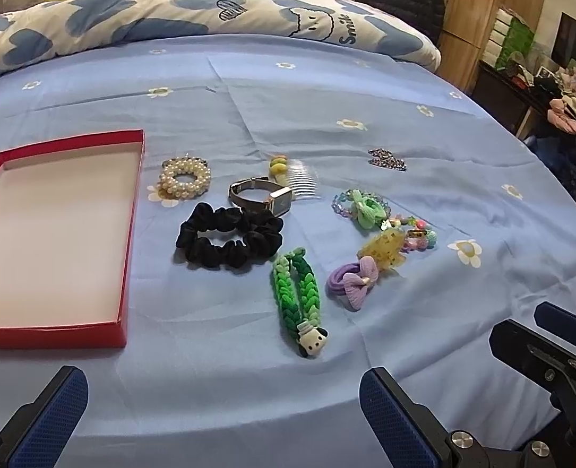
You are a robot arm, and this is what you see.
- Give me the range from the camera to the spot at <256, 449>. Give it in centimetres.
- Close to 16.2 cm.
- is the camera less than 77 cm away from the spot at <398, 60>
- Nope.
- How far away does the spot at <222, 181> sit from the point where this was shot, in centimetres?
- Looks like 35.4 cm.
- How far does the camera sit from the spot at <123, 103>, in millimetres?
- Estimated at 473 mm.
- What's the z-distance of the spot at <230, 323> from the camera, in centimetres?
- Its depth is about 22.3 cm.
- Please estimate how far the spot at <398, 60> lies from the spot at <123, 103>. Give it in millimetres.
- It's about 1039 mm.
